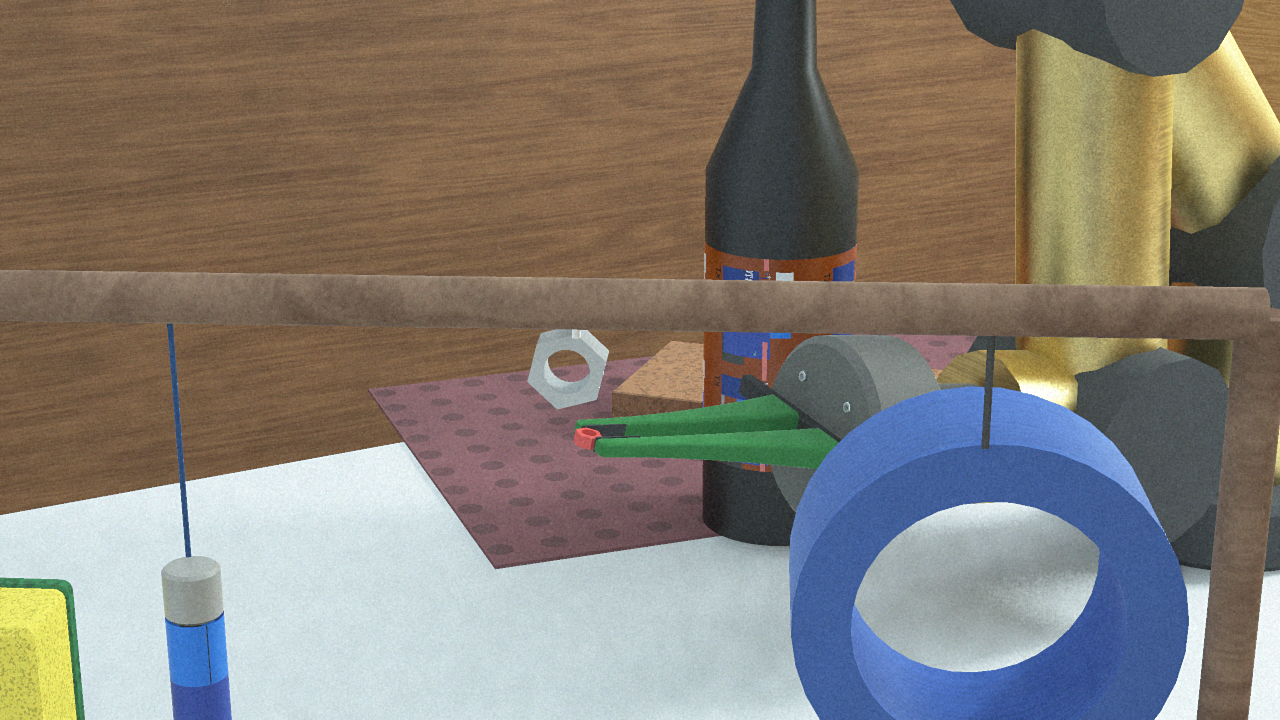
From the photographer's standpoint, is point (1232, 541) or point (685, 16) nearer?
point (1232, 541)

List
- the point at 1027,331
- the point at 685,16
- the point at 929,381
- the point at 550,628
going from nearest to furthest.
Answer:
the point at 1027,331 → the point at 929,381 → the point at 550,628 → the point at 685,16

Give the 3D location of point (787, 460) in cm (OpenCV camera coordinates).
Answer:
(6.1, 4.1, 80.5)

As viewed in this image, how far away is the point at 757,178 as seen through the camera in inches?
36.78

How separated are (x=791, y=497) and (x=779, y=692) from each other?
8.5cm

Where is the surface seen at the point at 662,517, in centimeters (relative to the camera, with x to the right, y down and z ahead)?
(1.2, 8.3, 102.5)

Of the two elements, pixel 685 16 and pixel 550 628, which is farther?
pixel 685 16

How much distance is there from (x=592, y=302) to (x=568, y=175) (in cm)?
104.0

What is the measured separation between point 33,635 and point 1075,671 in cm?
30.1

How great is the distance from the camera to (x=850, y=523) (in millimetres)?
534

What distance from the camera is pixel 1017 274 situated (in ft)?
2.948

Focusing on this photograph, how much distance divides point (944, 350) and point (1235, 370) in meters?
0.785

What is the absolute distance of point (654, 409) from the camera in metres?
1.133

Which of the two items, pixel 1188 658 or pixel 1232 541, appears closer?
pixel 1232 541

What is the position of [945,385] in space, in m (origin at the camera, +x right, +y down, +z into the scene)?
(0.136, 0.011, 0.870)

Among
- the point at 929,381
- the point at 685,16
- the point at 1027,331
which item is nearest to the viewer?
the point at 1027,331

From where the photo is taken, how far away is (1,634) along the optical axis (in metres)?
0.557

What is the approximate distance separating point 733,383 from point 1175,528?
0.223m

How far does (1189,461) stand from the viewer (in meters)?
0.893

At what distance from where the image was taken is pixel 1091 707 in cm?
54.7

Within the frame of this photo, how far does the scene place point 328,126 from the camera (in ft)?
4.708

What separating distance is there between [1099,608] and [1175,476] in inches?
13.12

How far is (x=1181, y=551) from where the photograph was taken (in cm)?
96.5
